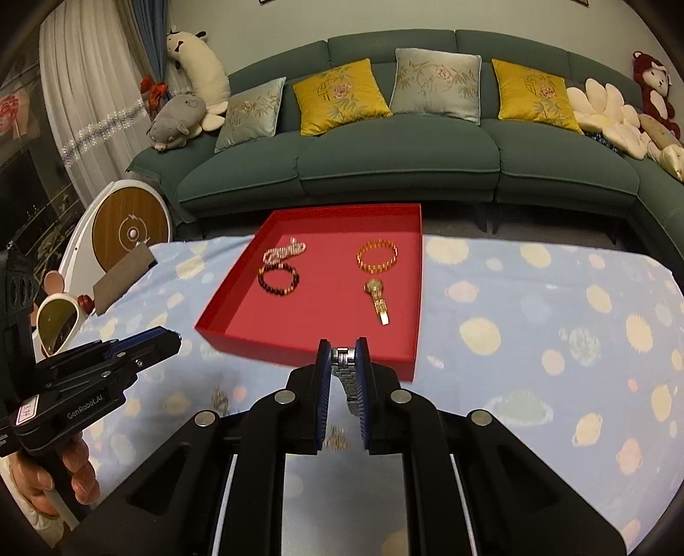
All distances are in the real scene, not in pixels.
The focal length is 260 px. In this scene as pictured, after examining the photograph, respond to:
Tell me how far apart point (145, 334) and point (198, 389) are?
0.146 m

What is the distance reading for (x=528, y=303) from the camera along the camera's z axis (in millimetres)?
253

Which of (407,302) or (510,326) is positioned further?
(407,302)

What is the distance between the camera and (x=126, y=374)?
0.345ft

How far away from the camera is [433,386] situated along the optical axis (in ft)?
0.719

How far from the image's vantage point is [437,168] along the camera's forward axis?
73.9 centimetres

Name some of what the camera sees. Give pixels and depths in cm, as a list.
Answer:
- silver watch (347, 373): 12.2 cm

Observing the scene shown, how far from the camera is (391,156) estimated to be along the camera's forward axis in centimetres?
77.5

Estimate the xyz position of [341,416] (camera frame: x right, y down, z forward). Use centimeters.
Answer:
(-0.1, 12.7, 21.7)

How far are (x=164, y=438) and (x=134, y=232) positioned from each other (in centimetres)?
112.0

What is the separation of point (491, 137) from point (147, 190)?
1497 millimetres

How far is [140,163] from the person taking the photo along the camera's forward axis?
1.008m

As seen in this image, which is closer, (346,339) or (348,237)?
(346,339)

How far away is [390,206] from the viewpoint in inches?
14.38

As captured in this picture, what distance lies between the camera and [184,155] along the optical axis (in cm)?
111.7

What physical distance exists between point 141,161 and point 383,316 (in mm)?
1495

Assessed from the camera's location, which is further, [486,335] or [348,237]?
[348,237]

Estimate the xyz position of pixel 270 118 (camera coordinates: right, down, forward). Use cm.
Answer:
(-35.9, -80.0, 111.5)
